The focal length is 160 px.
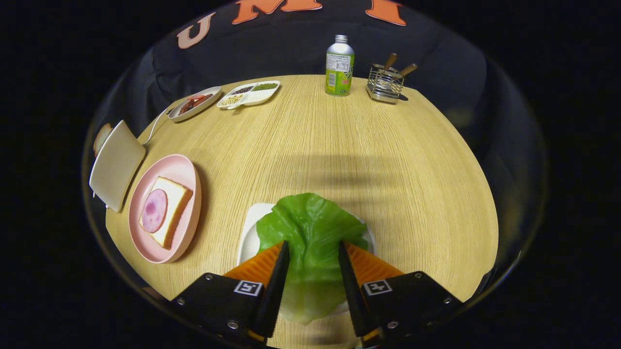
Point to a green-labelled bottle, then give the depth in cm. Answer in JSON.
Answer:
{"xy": [339, 66], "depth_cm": 25.4}

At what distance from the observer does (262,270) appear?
0.296 ft

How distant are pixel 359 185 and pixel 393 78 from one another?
0.31 m

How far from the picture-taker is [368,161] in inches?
8.71

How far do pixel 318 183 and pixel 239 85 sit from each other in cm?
54.8

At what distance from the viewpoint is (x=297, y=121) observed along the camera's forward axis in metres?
0.28

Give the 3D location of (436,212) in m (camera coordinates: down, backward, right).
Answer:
(0.051, -0.171, 0.170)

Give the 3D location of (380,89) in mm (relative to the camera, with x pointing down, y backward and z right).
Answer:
(-247, -295, 155)

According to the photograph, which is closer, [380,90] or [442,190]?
[442,190]

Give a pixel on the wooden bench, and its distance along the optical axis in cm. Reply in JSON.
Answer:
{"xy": [339, 145], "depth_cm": 23.9}

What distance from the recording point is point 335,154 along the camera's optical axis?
22.8 centimetres

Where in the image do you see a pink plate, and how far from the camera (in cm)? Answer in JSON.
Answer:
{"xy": [182, 167], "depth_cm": 20.5}

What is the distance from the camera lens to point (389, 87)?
284mm

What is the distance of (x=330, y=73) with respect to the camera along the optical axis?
280 millimetres

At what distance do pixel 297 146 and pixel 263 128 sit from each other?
0.09 meters

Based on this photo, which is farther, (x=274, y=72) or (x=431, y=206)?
(x=274, y=72)

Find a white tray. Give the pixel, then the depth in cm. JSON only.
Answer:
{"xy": [252, 228], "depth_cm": 16.1}

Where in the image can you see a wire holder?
[384, 83]

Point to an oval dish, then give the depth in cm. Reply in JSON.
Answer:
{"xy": [194, 104], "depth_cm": 34.6}

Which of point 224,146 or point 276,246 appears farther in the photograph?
point 224,146

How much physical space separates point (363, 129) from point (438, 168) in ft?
0.52

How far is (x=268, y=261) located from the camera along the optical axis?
105 mm

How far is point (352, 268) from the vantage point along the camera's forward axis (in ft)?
0.31
